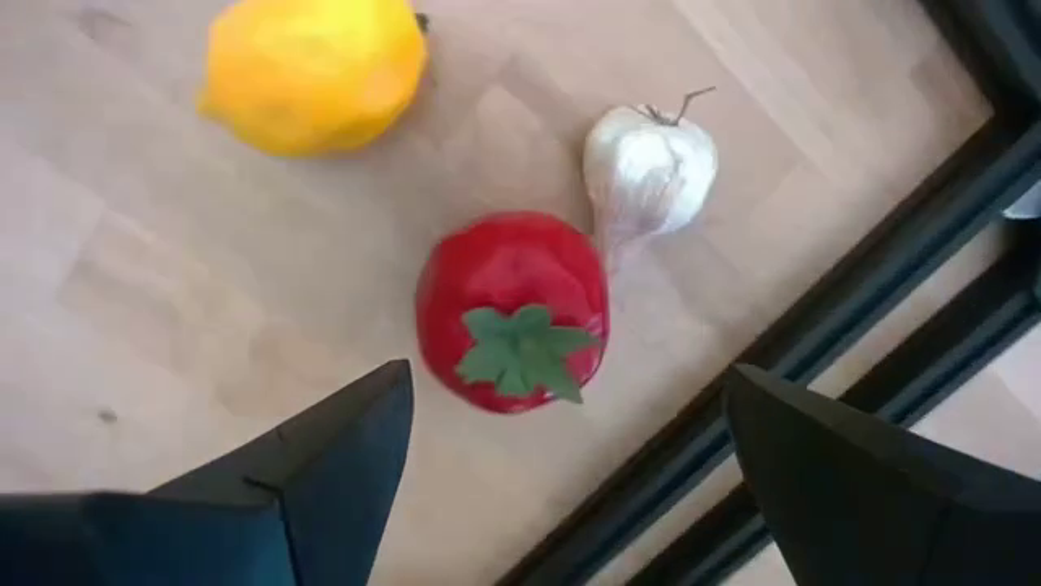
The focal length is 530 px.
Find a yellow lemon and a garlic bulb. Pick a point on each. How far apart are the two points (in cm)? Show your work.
Yellow lemon: pixel (314, 69), depth ≈ 14.0 cm
Garlic bulb: pixel (648, 168), depth ≈ 16.1 cm
Offset across the image ≈ 9.6 cm
Depth offset = 16.1 − 14.0 = 2.1 cm
Distance = √(offset across the image² + depth offset²) = √(9.6² + 2.1²) = 9.8 cm
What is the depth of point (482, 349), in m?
0.152
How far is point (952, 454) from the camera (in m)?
0.070
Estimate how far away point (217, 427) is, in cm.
22.0
